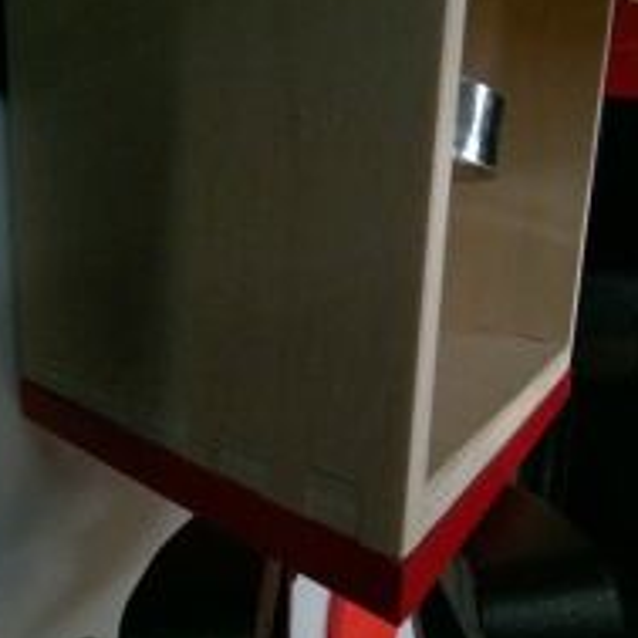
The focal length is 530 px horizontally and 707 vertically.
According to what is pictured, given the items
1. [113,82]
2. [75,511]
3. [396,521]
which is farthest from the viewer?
[75,511]

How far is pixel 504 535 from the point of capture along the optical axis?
8.0 centimetres

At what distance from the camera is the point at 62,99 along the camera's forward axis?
9.2 centimetres

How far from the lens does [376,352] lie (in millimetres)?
60

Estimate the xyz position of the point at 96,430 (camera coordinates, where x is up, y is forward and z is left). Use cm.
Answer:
(-1.5, 9.2, 3.9)

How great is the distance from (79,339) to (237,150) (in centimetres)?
4.5

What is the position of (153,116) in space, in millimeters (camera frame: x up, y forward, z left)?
(22, 79, 24)

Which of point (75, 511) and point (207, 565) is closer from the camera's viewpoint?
point (207, 565)

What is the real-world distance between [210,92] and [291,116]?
14 millimetres

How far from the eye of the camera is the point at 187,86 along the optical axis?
75mm

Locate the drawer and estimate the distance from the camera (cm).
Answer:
(234, 231), 7.1 cm

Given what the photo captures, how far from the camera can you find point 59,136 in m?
0.094

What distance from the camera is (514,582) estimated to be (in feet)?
0.234

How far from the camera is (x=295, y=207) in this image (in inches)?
2.56

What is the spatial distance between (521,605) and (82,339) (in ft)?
0.256

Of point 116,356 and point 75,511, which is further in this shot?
point 75,511

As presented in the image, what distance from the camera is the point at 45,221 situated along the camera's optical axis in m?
0.098

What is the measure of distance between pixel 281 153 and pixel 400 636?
0.248 meters
